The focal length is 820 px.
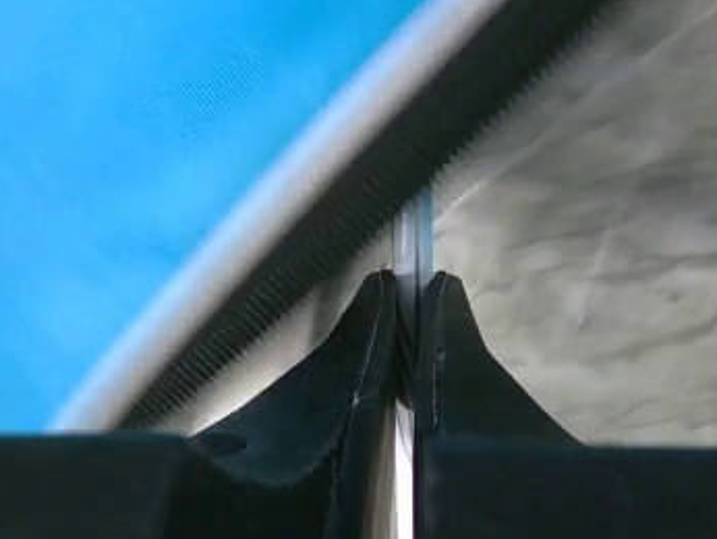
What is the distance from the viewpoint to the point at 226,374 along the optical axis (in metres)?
0.222

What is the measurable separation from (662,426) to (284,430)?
0.138 m

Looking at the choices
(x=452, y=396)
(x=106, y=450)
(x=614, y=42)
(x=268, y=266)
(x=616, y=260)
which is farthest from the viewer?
(x=268, y=266)

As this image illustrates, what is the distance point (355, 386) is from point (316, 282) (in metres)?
0.107

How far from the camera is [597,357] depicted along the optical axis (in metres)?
0.189

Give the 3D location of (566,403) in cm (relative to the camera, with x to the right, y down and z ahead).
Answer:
(5.1, 3.2, 19.8)

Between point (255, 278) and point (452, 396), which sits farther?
point (255, 278)

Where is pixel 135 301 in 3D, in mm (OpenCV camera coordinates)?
(-56, 8, 214)

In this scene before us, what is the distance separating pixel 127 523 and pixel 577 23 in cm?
14.4

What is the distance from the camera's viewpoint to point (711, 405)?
18.6 cm

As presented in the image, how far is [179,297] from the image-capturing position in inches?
8.20

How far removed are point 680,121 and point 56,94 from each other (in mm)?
140

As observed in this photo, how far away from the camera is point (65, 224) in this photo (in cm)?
21.1

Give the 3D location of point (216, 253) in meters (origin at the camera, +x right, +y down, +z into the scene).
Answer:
(-0.033, -0.004, 0.199)

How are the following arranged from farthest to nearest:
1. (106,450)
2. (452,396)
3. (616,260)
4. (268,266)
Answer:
1. (268,266)
2. (616,260)
3. (452,396)
4. (106,450)

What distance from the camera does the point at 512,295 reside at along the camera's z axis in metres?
0.188

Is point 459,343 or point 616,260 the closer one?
point 459,343

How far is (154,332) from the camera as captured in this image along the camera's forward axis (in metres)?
0.216

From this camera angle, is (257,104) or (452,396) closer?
(452,396)

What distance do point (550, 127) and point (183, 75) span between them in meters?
0.081

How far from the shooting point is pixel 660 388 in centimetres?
18.8

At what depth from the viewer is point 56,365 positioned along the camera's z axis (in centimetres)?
23.3

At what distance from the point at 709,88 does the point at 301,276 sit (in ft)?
0.335
